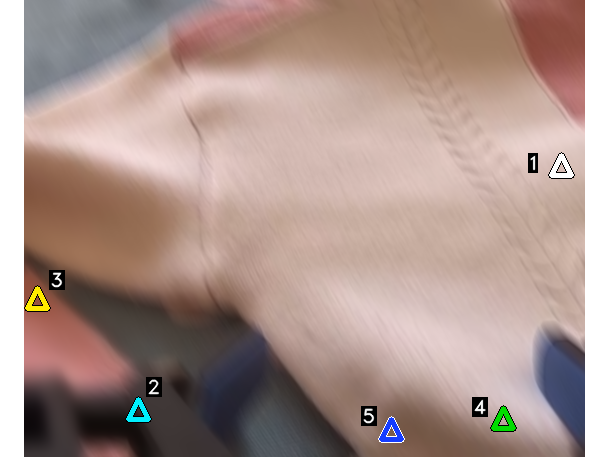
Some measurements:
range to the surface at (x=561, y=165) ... 200 millimeters
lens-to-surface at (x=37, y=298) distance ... 193 millimeters
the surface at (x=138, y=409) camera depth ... 92 millimeters
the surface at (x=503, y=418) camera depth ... 141 millimeters
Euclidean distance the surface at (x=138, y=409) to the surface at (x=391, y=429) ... 90 millimeters
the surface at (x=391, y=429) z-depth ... 157 millimeters
